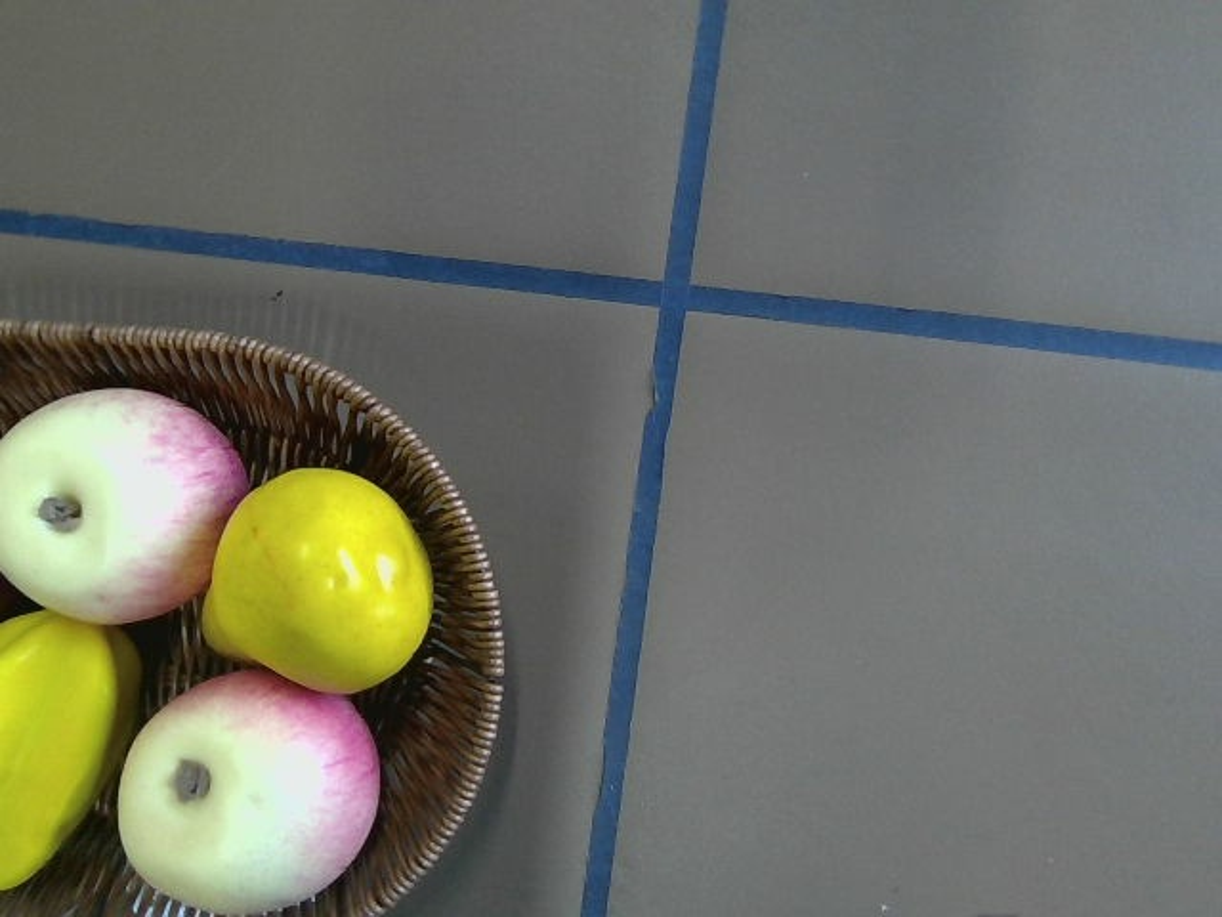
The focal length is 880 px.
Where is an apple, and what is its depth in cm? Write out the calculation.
Location: (249, 784)
Opposite edges: (127, 754), (367, 834)
Size in pixels = √((367 - 127)² + (834 - 754)²) = 253 px
Real size ≈ 8.3 cm
Distance from the camera = focal length × real size / size in pixels = 880 × 8.3 / 253 = 28.9 cm
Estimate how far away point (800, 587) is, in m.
0.344
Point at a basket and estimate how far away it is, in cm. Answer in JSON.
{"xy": [291, 411], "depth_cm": 33.4}
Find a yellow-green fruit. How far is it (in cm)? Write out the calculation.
Location: (319, 593)
Opposite edges: (222, 538), (429, 618)
Size in pixels = √((429 - 222)² + (618 - 538)²) = 222 px
Real size ≈ 7.1 cm
Distance from the camera = focal length × real size / size in pixels = 880 × 7.1 / 222 = 28.1 cm
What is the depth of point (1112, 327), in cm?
33.0
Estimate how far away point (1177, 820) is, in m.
0.334
